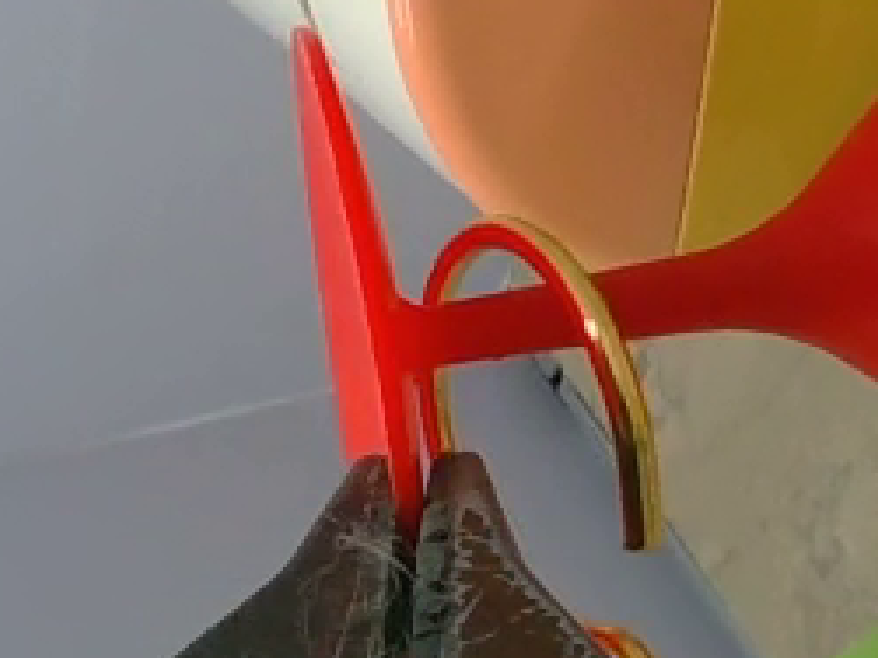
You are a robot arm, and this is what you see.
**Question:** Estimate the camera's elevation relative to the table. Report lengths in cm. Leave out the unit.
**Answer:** 36.3

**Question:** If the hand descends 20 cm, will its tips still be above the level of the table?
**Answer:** Yes.

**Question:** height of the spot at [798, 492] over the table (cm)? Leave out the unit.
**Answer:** 0.0

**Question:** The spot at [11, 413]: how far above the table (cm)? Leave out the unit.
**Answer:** 28.5

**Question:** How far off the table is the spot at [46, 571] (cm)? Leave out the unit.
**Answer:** 28.2

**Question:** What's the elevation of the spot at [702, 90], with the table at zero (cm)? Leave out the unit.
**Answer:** 17.6

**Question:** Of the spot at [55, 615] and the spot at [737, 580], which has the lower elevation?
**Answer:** spot at [737, 580]

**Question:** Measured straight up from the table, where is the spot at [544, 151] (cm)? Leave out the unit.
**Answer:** 21.6

